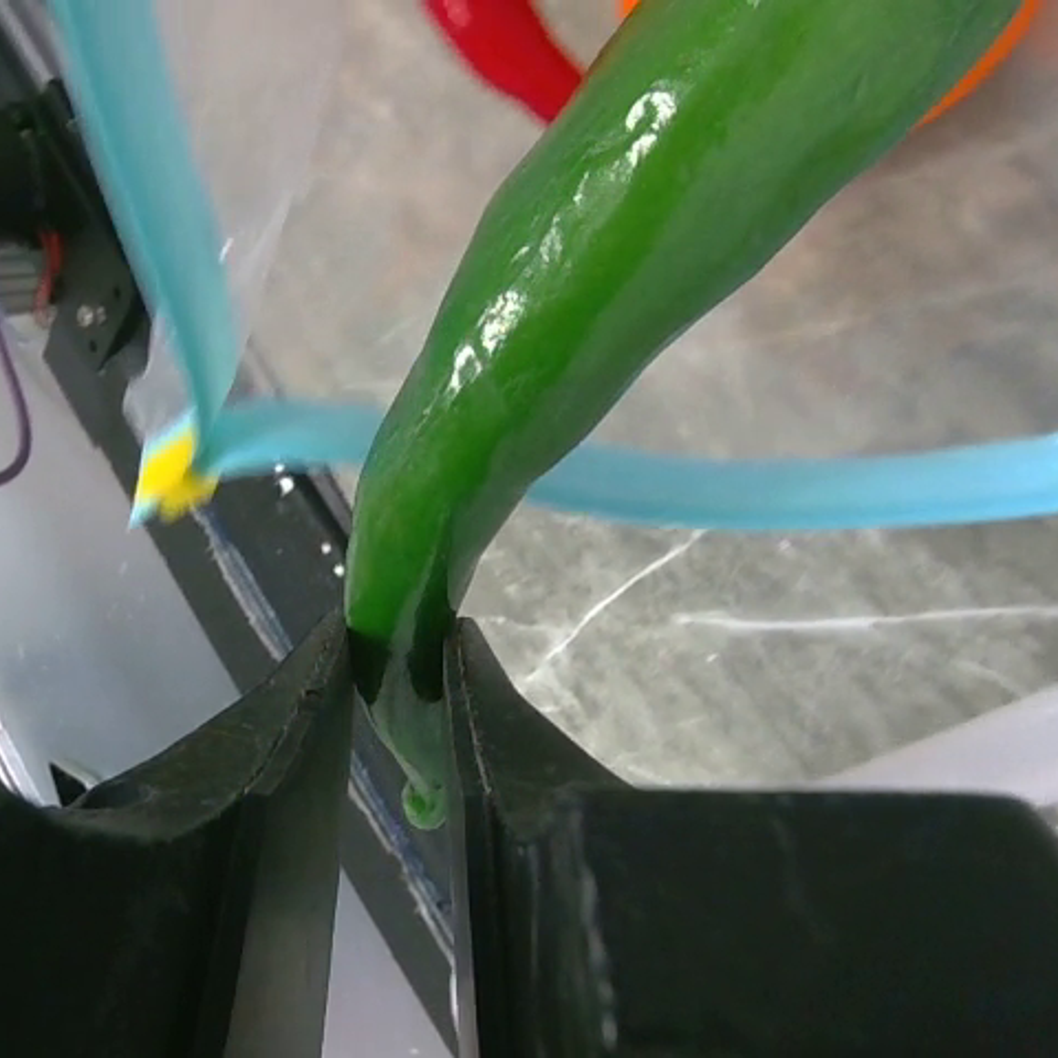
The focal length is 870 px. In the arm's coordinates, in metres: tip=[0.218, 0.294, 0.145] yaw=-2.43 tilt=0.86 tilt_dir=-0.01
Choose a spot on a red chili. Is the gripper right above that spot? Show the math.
Red chili: at (503, 38)
Where the gripper would land: (726, 467)
Offset right in the picture ≈ -0.020 m
Offset up in the picture ≈ 0.099 m
Picture right, in the arm's axes = (cos(yaw), sin(yaw)) = (cos(-2.43), sin(-2.43)) = (-0.757, -0.653)
Picture up, in the arm's axes = (-sin(yaw), cos(yaw)) = (0.653, -0.757)
Move = offset right * picture right + offset up * picture up = -0.020 * (-0.757, -0.653) + 0.099 * (0.653, -0.757) = (0.080, -0.062) m
Target = tip + move = (0.218, 0.294) + (0.080, -0.062) = (0.298, 0.232) m
Length of the move = sqrt(0.080^2 + (-0.062)^2) = 0.101 m
Lined up (within 0.02 m)? 0.101 >= 0.02, so no
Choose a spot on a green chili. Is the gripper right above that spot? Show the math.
Green chili: at (724, 115)
Where the gripper would land: (726, 467)
Offset right in the picture ≈ 0.052 m
Offset up in the picture ≈ 0.078 m
Picture right, in the arm's axes = (cos(yaw), sin(yaw)) = (cos(-2.43), sin(-2.43)) = (-0.757, -0.653)
Picture up, in the arm's axes = (-sin(yaw), cos(yaw)) = (0.653, -0.757)
Move = offset right * picture right + offset up * picture up = 0.052 * (-0.757, -0.653) + 0.078 * (0.653, -0.757) = (0.012, -0.093) m
Target = tip + move = (0.218, 0.294) + (0.012, -0.093) = (0.230, 0.201) m
Length of the move = sqrt(0.012^2 + (-0.093)^2) = 0.094 m
Lined up (within 0.02 m)? 0.094 >= 0.02, so no
